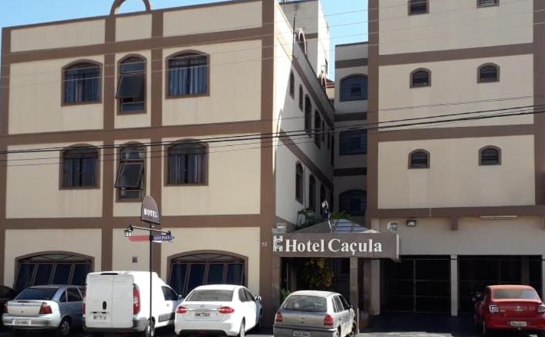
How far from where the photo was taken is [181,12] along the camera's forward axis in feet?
79.7

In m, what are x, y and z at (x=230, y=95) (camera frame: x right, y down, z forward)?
(-1.38, -2.43, 23.39)

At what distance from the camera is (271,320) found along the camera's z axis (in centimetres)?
2189

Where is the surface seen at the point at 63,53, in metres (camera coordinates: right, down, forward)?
(-7.50, -4.13, 25.44)

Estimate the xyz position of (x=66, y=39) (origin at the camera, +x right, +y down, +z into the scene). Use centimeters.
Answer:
(-744, -467, 2552)

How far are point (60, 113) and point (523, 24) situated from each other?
17.4 m

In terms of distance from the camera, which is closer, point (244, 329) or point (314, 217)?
point (244, 329)

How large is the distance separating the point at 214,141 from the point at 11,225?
8394 millimetres

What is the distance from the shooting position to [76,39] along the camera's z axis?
25375 millimetres

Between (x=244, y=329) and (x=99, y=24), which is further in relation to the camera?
(x=99, y=24)

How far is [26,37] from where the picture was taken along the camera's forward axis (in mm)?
26045

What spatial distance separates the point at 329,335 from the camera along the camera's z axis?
16.3 meters

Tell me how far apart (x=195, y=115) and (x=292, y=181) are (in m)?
4.52

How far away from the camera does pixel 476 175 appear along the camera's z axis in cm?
2609

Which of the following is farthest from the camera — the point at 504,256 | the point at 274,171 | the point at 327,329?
the point at 504,256

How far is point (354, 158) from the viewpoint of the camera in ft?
118

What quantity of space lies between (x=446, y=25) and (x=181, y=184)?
39.2 feet

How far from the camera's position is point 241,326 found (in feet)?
57.8

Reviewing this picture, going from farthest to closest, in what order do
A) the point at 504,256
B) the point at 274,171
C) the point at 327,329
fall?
the point at 504,256
the point at 274,171
the point at 327,329

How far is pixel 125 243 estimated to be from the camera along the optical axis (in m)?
23.9

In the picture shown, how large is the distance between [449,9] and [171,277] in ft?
47.8

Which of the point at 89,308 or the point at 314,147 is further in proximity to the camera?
the point at 314,147

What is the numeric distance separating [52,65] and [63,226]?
587 cm
